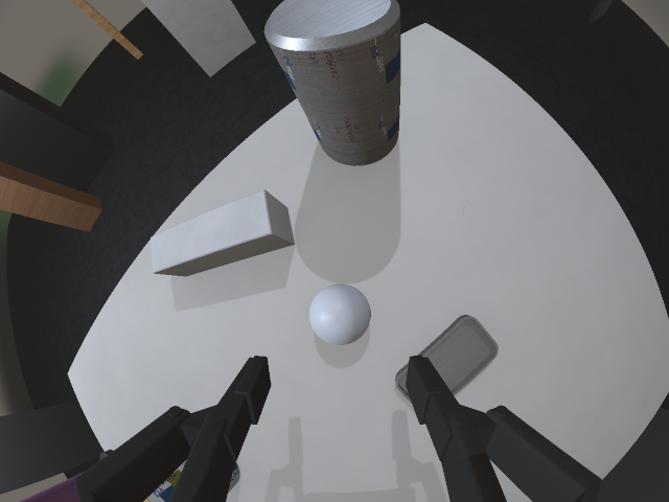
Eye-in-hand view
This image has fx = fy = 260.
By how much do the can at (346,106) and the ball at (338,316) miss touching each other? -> 9.0 centimetres
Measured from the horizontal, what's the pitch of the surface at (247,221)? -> 0 degrees
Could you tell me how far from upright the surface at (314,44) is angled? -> 45 degrees
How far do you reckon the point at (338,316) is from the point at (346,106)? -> 11.5 centimetres
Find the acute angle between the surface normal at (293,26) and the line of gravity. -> 0 degrees
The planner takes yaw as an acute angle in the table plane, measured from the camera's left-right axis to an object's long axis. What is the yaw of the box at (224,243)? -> 13 degrees
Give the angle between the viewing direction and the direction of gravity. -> 13 degrees
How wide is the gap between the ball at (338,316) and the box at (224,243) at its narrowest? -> 4.3 centimetres
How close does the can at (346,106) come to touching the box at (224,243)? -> 5.2 centimetres
